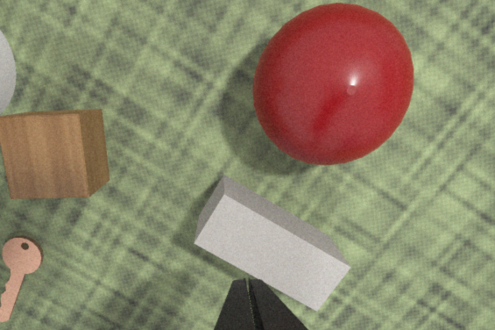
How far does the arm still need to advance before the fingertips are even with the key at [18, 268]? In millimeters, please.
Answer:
Close to 69 millimeters.
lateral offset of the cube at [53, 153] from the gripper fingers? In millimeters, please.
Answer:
73 millimeters left or so.
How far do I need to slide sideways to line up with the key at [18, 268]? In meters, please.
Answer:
Just about 0.110 meters left.
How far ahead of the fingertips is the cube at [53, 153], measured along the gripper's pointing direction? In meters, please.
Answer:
0.038 meters more.
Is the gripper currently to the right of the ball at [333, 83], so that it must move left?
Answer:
No
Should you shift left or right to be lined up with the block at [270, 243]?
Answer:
Hmm, right.
